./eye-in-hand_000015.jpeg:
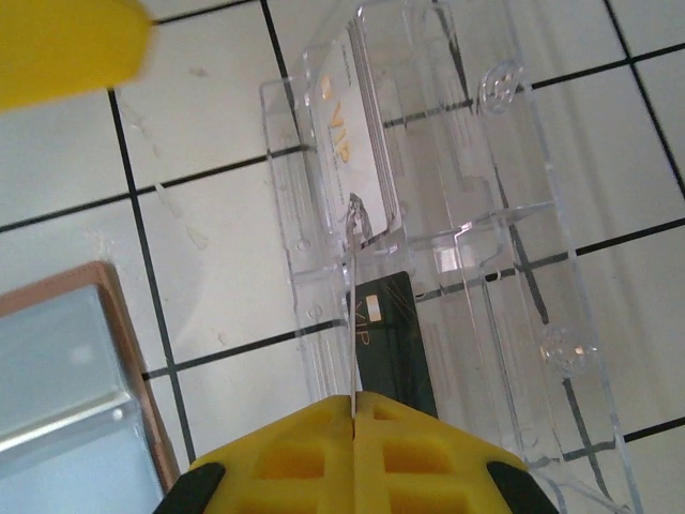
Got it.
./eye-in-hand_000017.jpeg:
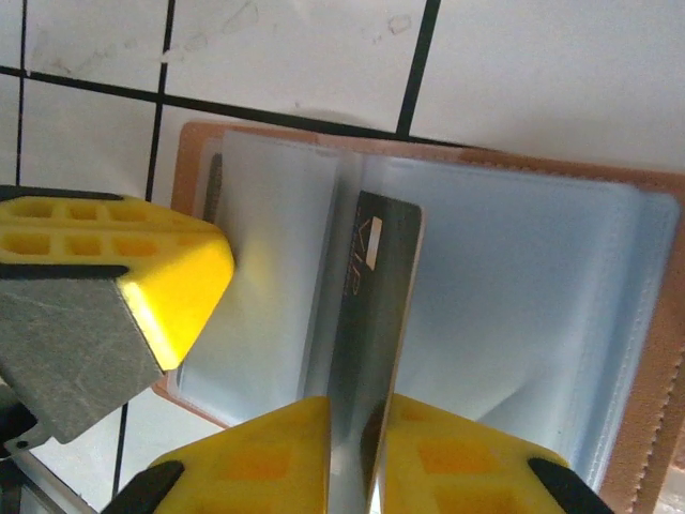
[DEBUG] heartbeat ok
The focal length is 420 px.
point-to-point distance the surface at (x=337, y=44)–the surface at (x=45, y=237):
95 millimetres.
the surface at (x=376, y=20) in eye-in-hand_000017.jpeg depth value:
117 millimetres.
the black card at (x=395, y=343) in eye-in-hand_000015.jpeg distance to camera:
170 millimetres.
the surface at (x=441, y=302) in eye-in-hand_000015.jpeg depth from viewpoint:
227 millimetres.
